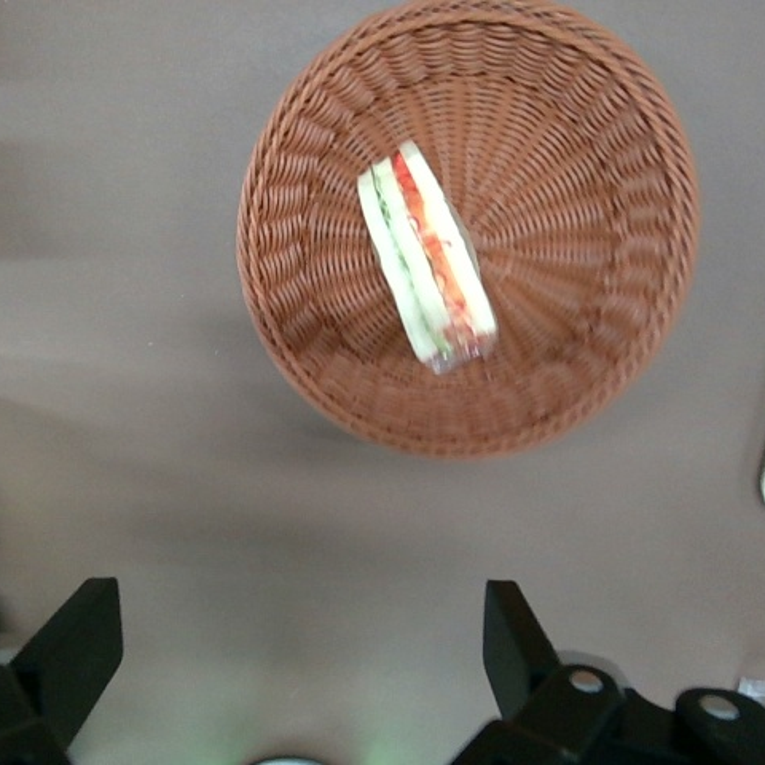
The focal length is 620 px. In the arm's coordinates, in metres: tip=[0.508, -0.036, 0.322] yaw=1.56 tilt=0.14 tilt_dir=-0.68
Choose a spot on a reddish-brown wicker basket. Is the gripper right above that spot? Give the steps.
Reddish-brown wicker basket: pixel (549, 134)
Where the gripper would land: (370, 346)
Gap right in the picture ≈ 0.121 m
Gap up in the picture ≈ 0.145 m
Picture right, in the arm's axes = (cos(yaw), sin(yaw)) = (cos(1.56), sin(1.56)) = (0.011, 1.000)
Picture up, in the arm's axes = (-sin(yaw), cos(yaw)) = (-1.000, 0.011)
Move = gap right × picture right + gap up × picture up = 0.121 × (0.011, 1.000) + 0.145 × (-1.000, 0.011) = (-0.144, 0.123) m
Goal = tip + move = (0.508, -0.036) + (-0.144, 0.123) = (0.364, 0.087) m
Length of the move = √((-0.144)² + 0.123²) = 0.189 m
Lined up (within 0.02 m)? 0.189 ≥ 0.02, so no
